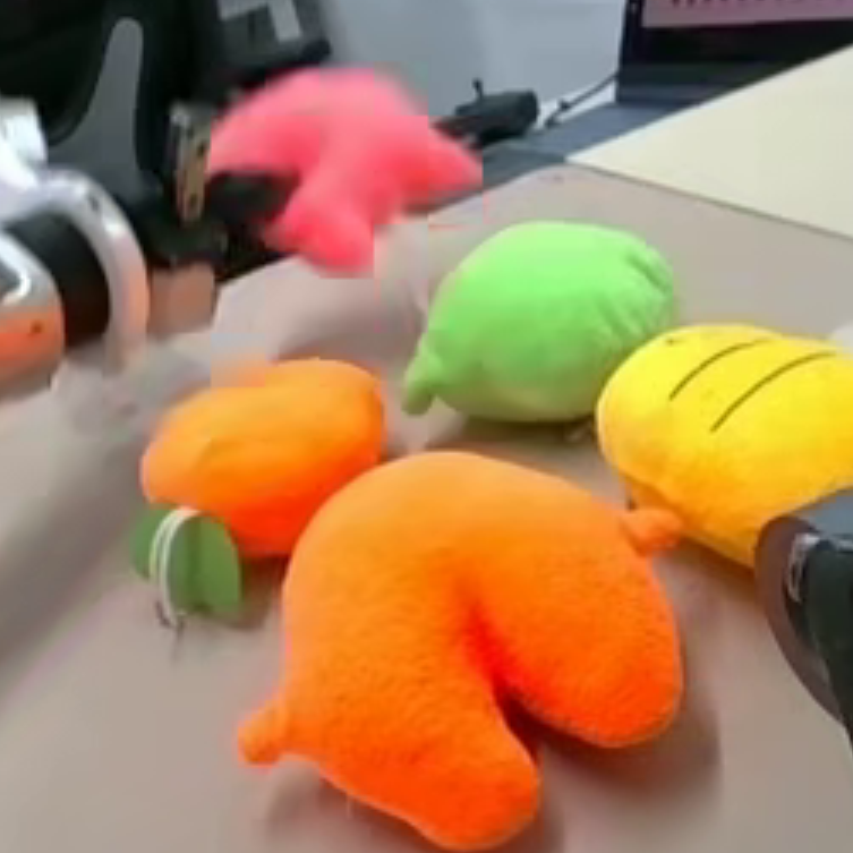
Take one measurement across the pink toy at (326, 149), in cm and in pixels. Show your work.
True size: about 7.0 cm
Endpoints: (269, 85), (392, 222)
Size in the image = sqrt((392 - 269)^2 + (222 - 85)^2) = 184 px
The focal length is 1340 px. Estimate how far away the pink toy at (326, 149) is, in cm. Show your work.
Distance from the camera = focal length * true size / size in the image = 1340 * 7.0 / 184 = 51.0 cm
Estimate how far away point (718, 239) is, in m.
0.550
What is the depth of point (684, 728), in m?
0.291
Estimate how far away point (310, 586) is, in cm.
31.6
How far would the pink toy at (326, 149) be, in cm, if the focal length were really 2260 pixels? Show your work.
Distance from the camera = focal length * true size / size in the image = 2260 * 7.0 / 184 = 86.0 cm
